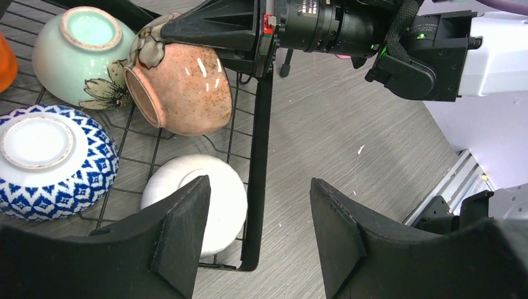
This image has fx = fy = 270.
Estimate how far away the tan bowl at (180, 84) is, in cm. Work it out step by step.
True span ≈ 11.0 cm
Opposite edges: (148, 24), (203, 133)
Apparent span = √((203 − 148)² + (133 − 24)²) = 122 px
Depth = focal length × true span / apparent span = 270 × 11.0 / 122 = 24.3 cm
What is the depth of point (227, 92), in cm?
26.1
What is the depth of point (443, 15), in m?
0.25
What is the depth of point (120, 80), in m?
0.29
